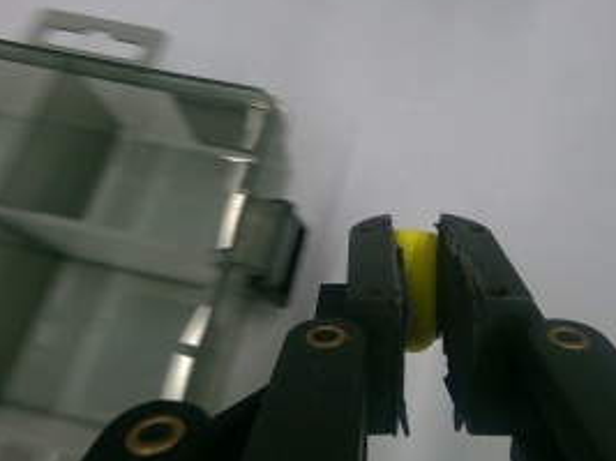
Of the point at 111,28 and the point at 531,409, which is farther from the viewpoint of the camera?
the point at 111,28

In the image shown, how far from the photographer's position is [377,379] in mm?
77

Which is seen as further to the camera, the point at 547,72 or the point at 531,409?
the point at 547,72

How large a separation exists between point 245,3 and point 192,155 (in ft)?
0.239

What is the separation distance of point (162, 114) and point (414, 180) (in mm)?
85

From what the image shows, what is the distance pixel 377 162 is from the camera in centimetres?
17.5

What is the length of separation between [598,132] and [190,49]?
159 millimetres

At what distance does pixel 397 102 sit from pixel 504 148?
1.67 inches

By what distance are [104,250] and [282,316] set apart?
0.055m

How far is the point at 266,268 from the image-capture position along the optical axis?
0.442ft

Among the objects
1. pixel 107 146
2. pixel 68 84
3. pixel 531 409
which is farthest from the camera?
pixel 107 146

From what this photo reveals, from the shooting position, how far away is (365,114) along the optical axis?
0.183 meters

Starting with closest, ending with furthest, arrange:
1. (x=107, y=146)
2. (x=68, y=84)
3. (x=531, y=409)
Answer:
(x=531, y=409) → (x=68, y=84) → (x=107, y=146)

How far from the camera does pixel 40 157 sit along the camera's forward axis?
5.91 inches

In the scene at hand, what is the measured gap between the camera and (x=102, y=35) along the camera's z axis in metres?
0.165

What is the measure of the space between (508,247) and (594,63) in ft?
0.285

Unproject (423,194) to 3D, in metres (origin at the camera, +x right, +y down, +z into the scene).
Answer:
(0.040, -0.012, 0.169)

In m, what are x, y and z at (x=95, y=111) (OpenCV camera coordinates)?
(-0.067, -0.038, 0.167)

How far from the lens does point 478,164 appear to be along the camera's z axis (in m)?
0.171

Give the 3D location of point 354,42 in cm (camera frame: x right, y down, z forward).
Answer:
(1.9, -7.4, 19.5)

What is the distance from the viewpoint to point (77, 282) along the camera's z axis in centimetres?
16.8

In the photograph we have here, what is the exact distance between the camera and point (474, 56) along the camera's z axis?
7.37 inches

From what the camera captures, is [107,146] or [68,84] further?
[107,146]
